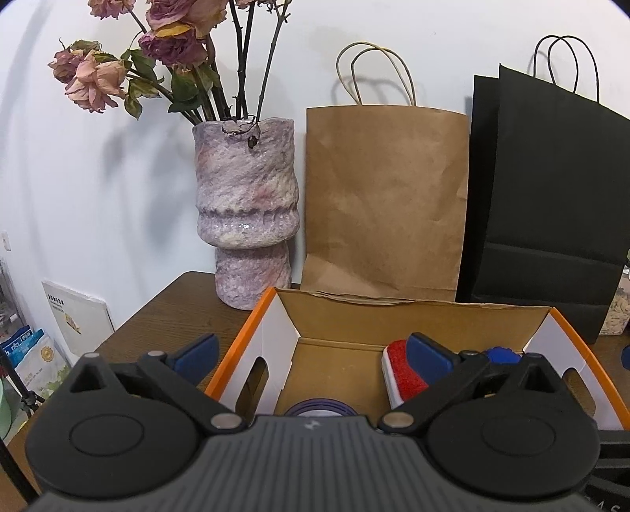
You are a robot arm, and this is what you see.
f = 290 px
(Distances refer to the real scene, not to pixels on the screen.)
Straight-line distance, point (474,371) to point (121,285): 73.4 centimeters.
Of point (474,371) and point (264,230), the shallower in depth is point (474,371).
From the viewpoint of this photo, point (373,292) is 36.5 centimeters away.
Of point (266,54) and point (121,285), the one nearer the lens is point (266,54).
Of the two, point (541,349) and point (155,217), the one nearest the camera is point (541,349).
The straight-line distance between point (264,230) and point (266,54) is 26.6 centimeters.
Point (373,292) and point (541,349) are 22.8 centimeters apart.
